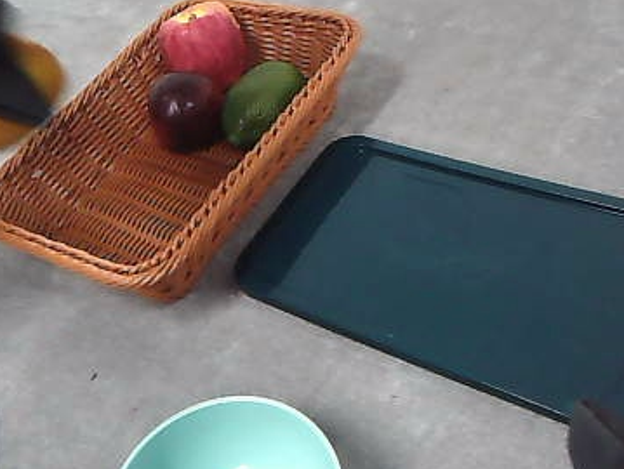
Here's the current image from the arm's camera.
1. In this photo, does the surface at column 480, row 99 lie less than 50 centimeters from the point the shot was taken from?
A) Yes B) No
B)
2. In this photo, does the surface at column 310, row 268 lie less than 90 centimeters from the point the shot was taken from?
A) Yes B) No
A)
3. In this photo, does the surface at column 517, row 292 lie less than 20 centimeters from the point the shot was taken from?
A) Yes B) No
B)
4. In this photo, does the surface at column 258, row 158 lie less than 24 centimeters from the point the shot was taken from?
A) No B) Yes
A)
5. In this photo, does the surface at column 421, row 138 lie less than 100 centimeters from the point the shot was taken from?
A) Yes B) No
A)
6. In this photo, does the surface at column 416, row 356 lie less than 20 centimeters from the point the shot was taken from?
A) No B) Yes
A)
